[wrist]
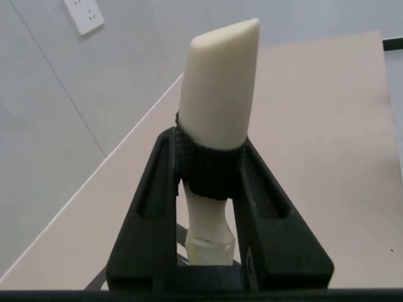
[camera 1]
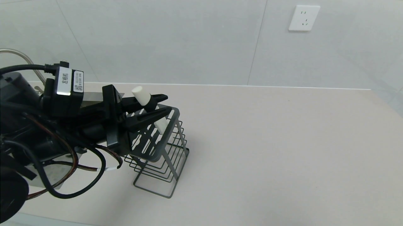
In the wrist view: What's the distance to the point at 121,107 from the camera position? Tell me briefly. About 30.4 inches.
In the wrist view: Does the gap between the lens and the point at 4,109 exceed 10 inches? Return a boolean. True
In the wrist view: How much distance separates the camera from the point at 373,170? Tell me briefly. Close to 18.1 inches.
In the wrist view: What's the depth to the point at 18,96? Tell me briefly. Close to 20.2 inches.
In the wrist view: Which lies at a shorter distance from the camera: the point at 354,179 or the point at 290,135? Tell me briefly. The point at 354,179 is the nearer one.
